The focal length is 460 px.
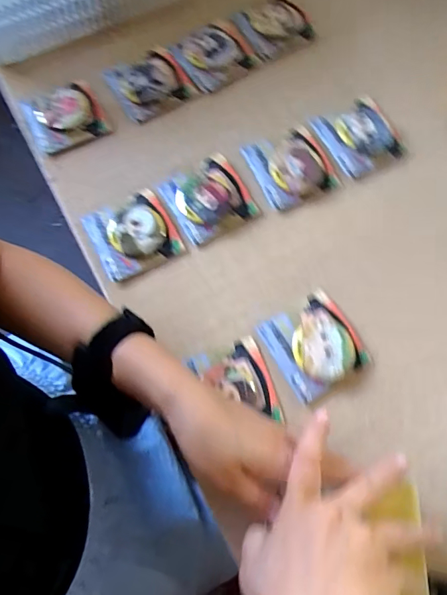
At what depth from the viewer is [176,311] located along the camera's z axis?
18.13 inches

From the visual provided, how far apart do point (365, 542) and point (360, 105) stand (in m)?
0.455

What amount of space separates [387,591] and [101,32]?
657 millimetres

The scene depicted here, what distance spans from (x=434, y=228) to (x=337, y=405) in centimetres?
21.9

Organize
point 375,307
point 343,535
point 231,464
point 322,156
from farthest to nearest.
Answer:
point 322,156, point 375,307, point 231,464, point 343,535

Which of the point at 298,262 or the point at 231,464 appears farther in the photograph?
the point at 298,262

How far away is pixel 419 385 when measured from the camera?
43.6cm

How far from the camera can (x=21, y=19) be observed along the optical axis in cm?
51.9

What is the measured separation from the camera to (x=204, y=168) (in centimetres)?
51.3

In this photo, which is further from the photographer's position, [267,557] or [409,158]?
[409,158]

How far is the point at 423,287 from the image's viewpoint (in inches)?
18.30

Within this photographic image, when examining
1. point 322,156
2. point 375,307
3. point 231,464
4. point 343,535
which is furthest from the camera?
point 322,156

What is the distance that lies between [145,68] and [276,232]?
0.265 meters

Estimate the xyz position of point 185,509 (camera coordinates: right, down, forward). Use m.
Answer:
(-0.046, 0.257, 0.556)

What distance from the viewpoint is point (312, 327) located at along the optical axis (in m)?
0.439

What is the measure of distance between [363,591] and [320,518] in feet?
0.144

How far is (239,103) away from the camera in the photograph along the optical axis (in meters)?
0.537

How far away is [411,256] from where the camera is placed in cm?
47.6

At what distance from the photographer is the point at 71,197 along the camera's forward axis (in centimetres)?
52.0

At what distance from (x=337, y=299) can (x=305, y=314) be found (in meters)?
0.037

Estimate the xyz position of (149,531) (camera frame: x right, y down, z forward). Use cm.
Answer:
(-8.3, 26.1, 51.3)

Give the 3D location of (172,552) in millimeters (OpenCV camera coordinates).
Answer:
(-57, 288, 519)

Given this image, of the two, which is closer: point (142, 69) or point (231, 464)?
point (231, 464)
